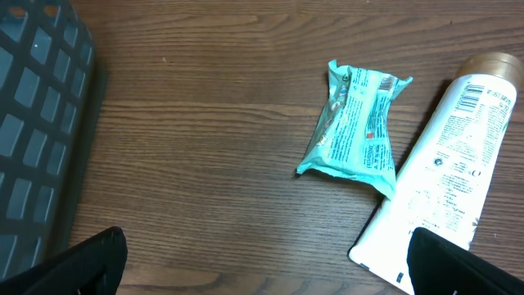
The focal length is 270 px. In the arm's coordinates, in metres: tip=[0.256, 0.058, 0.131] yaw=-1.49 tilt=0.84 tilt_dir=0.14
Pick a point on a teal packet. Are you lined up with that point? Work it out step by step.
Teal packet: pixel (348, 152)
Going straight down, the gripper lands at: (272, 249)
Error right in the image: about 0.064 m
Error up in the image: about 0.075 m
Image right, in the arm's axes = (cos(yaw), sin(yaw)) = (cos(-1.49), sin(-1.49)) = (0.081, -0.997)
Image up, in the arm's axes = (-sin(yaw), cos(yaw)) = (0.997, 0.081)
Move = error right * image right + error up * image up = 0.064 * (0.081, -0.997) + 0.075 * (0.997, 0.081) = (0.080, -0.058) m
Target = tip + move = (0.256, 0.058) + (0.080, -0.058) = (0.336, 0.000) m
Length of the move = sqrt(0.080^2 + (-0.058)^2) = 0.099 m
Lined up (within 0.02 m)? 0.099 >= 0.02, so no
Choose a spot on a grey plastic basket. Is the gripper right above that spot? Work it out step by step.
Grey plastic basket: pixel (46, 42)
Going straight down, the gripper lands at: (272, 249)
Error right in the image: about -0.165 m
Error up in the image: about 0.142 m
Image right, in the arm's axes = (cos(yaw), sin(yaw)) = (cos(-1.49), sin(-1.49)) = (0.081, -0.997)
Image up, in the arm's axes = (-sin(yaw), cos(yaw)) = (0.997, 0.081)
Move = error right * image right + error up * image up = -0.165 * (0.081, -0.997) + 0.142 * (0.997, 0.081) = (0.128, 0.176) m
Target = tip + move = (0.256, 0.058) + (0.128, 0.176) = (0.384, 0.234) m
Length of the move = sqrt(0.128^2 + 0.176^2) = 0.218 m
Lined up (within 0.02 m)? 0.218 >= 0.02, so no
